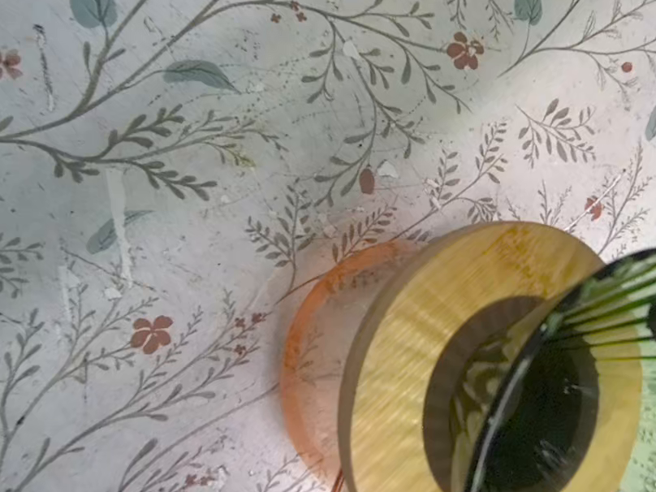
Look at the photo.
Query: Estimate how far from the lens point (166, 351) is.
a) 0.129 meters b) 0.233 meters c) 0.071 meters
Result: b
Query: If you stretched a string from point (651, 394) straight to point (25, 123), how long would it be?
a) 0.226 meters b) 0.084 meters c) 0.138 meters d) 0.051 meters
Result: a
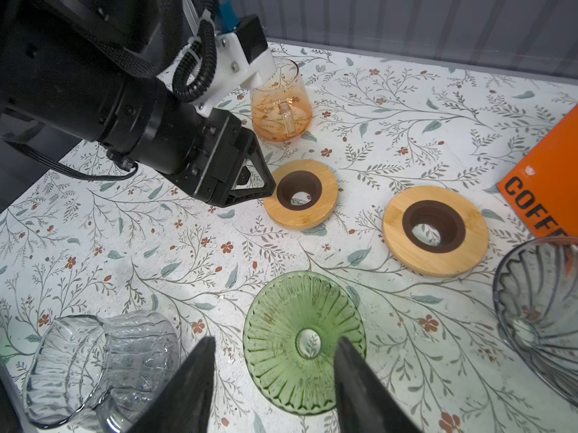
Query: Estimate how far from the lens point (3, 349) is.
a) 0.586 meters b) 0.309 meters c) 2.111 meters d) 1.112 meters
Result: b
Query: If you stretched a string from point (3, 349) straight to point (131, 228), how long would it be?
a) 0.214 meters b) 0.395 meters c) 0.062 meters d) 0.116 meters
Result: a
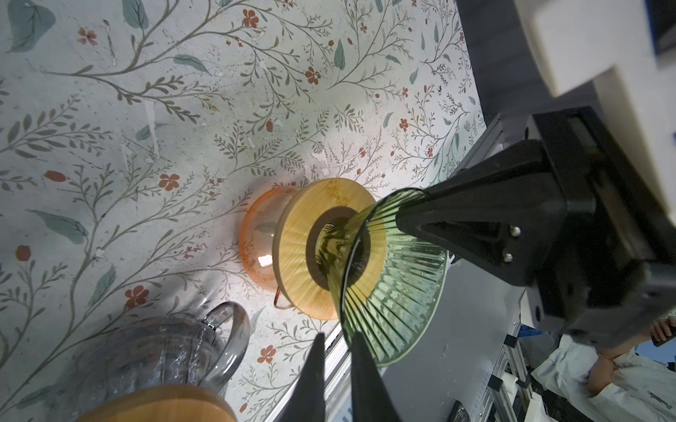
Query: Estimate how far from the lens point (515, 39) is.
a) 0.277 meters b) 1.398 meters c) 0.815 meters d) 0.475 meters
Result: d
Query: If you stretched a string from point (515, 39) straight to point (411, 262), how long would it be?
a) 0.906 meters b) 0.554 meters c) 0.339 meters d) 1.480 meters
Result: b
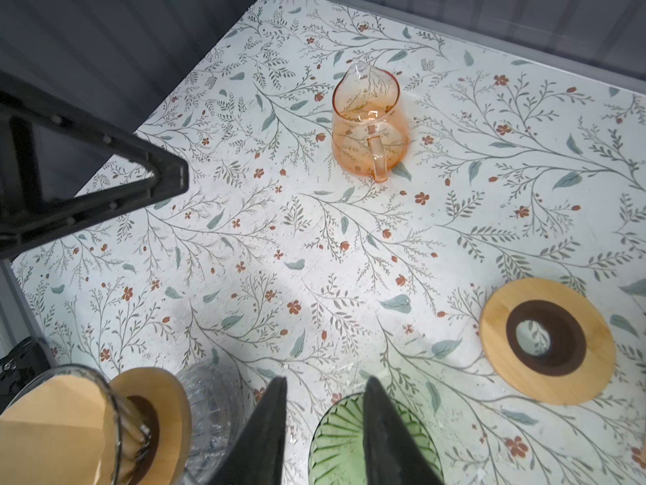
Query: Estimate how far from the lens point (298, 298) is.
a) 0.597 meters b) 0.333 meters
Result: b
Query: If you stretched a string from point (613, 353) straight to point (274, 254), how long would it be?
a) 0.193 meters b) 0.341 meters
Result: b
